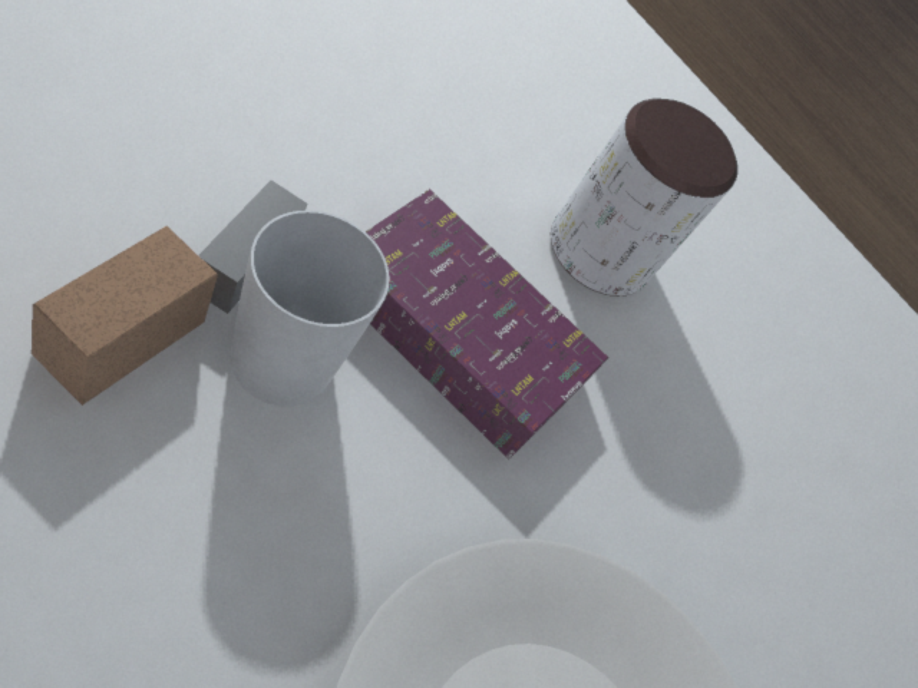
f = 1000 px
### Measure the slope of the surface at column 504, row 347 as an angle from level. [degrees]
0

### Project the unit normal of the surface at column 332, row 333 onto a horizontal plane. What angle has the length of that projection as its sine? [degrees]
89

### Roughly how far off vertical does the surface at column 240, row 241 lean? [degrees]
90

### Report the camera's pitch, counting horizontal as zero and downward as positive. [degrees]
52

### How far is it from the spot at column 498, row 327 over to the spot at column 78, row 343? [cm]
22.1

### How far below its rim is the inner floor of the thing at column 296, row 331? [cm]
8.6

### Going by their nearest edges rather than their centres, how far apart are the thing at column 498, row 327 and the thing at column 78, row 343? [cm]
7.6

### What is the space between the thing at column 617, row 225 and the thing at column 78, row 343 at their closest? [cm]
23.1

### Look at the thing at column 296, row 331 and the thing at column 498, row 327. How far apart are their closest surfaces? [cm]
2.7

